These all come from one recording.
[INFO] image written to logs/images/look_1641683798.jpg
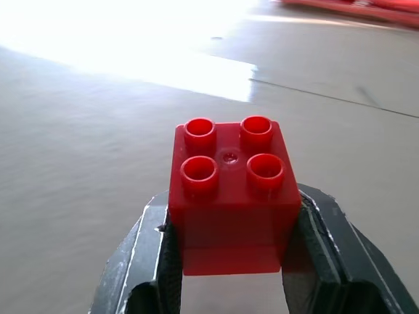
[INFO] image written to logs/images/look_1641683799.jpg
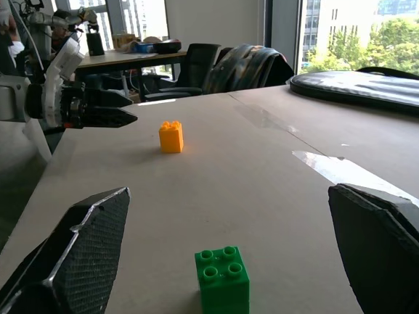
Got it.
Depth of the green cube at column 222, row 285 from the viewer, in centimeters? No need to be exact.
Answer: 17 cm
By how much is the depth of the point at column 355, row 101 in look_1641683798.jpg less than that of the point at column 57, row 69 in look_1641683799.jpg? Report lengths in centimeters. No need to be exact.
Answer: 15 cm
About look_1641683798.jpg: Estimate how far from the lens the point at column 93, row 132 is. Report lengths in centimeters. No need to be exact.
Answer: 17 cm
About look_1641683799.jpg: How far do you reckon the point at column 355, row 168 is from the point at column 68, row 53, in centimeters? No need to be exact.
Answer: 39 cm
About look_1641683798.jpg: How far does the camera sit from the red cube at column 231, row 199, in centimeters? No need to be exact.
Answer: 7 cm
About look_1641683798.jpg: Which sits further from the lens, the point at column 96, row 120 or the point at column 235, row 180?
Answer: The point at column 96, row 120
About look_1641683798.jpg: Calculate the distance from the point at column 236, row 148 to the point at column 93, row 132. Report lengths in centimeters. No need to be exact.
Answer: 12 cm
